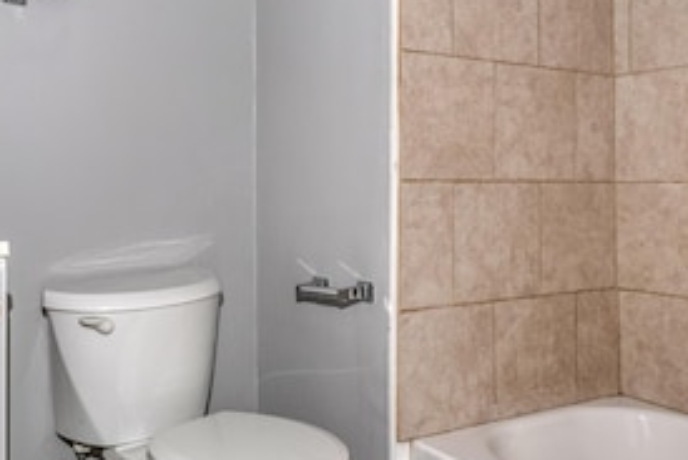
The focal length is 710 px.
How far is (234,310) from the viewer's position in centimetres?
199

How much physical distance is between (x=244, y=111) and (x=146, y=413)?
855 millimetres

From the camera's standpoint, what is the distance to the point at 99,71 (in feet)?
5.57

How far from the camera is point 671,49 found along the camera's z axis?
187 cm

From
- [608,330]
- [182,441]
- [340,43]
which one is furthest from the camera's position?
[608,330]

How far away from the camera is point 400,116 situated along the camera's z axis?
161cm

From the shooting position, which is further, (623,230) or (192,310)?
(623,230)

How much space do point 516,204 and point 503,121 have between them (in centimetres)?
21

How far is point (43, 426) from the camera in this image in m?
1.65

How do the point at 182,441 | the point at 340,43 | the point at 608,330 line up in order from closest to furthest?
the point at 182,441 < the point at 340,43 < the point at 608,330

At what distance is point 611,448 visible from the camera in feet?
6.20

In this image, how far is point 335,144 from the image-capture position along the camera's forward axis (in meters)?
1.76

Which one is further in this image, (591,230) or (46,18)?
(591,230)

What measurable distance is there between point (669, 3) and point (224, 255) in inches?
53.4

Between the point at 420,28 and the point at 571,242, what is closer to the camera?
the point at 420,28

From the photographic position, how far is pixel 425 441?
1.68 meters

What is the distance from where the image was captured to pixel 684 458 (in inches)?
71.0

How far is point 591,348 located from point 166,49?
1406 millimetres

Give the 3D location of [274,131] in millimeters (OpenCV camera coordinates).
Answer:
(-193, -273, 1941)

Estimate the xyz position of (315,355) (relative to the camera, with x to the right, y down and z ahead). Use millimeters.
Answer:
(-78, 323, 1855)

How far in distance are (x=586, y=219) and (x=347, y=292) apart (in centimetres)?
73

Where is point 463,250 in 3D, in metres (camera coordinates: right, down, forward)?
(0.29, 0.05, 1.73)

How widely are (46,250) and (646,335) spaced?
1.59 m
